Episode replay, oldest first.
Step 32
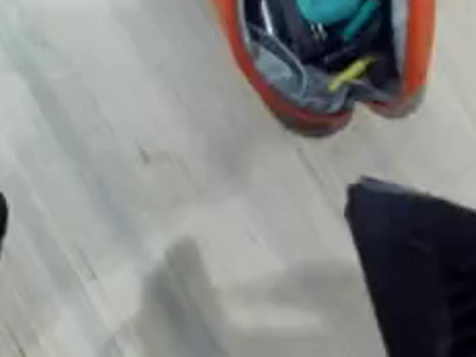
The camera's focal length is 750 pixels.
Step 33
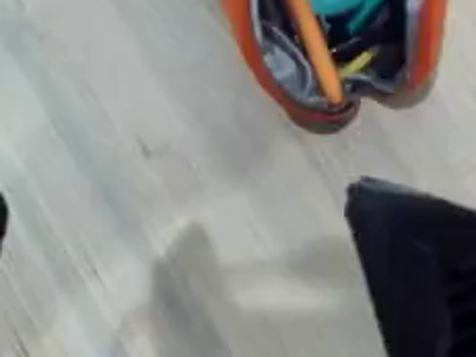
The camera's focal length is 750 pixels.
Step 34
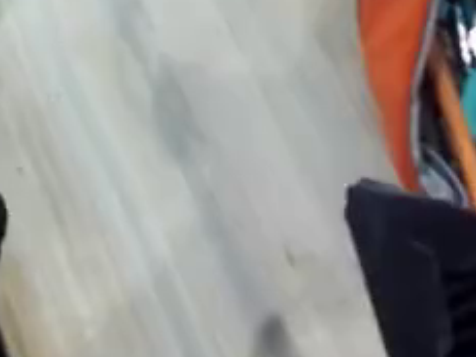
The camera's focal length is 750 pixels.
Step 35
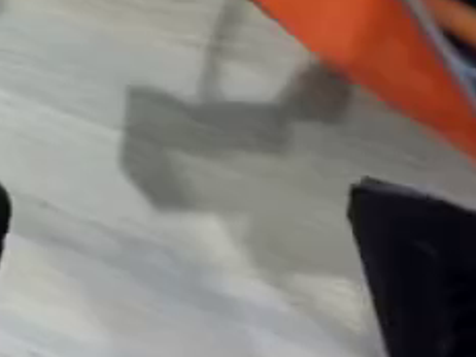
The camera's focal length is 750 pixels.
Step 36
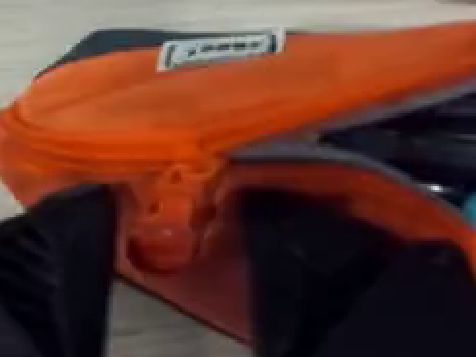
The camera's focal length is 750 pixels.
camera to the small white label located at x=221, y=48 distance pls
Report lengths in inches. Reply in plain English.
From the lens, the small white label located at x=221, y=48 is about 8.6 in away.
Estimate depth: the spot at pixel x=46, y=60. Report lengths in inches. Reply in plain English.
From the viewpoint of this photo, the spot at pixel x=46, y=60 is 10.4 in away.
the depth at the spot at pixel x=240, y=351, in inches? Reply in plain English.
The depth of the spot at pixel x=240, y=351 is 10.4 in.
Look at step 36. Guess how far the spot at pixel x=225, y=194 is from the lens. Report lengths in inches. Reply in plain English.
The z-distance from the camera to the spot at pixel x=225, y=194 is 7.5 in.
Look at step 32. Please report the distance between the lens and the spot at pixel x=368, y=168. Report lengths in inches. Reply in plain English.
Along the camera's viewing axis, the spot at pixel x=368, y=168 is 17.0 in out.
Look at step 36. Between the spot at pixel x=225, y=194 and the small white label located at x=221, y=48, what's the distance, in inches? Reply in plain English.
Taking depth into account, the spot at pixel x=225, y=194 and the small white label located at x=221, y=48 are 2.0 in apart.
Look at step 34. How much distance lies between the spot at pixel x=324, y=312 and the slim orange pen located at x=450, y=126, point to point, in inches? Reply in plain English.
Measured point to point, the spot at pixel x=324, y=312 and the slim orange pen located at x=450, y=126 are 5.1 in apart.
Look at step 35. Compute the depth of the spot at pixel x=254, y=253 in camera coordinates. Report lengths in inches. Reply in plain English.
Along the camera's viewing axis, the spot at pixel x=254, y=253 is 13.3 in out.
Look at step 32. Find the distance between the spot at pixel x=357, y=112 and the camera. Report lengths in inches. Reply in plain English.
Judging by eye, the spot at pixel x=357, y=112 is 17.1 in from the camera.
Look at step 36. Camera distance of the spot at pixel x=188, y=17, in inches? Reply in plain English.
The scene depth at the spot at pixel x=188, y=17 is 10.3 in.
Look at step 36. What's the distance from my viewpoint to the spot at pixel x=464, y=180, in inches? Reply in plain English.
From where the picture was taken, the spot at pixel x=464, y=180 is about 9.2 in away.
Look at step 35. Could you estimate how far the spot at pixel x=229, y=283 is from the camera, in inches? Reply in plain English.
From where the picture was taken, the spot at pixel x=229, y=283 is about 13.6 in away.
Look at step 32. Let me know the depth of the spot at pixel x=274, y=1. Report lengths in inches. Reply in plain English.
The spot at pixel x=274, y=1 appears at a camera distance of 15.8 in.
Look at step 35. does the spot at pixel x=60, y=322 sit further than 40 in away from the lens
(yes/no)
no
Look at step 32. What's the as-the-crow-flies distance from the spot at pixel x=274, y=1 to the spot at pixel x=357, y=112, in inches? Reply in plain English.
The spot at pixel x=357, y=112 lies at a distance from the spot at pixel x=274, y=1 of about 3.2 in.
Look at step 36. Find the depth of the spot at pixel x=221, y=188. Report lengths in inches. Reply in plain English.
The spot at pixel x=221, y=188 has a depth from the camera of 7.5 in.
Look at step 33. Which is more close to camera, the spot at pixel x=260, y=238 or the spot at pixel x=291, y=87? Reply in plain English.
Of the spot at pixel x=260, y=238 and the spot at pixel x=291, y=87, nearest the camera position is the spot at pixel x=291, y=87.
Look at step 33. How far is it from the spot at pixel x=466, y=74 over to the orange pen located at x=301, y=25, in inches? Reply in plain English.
Measured in 3D, the distance from the spot at pixel x=466, y=74 to the orange pen located at x=301, y=25 is 4.0 in.
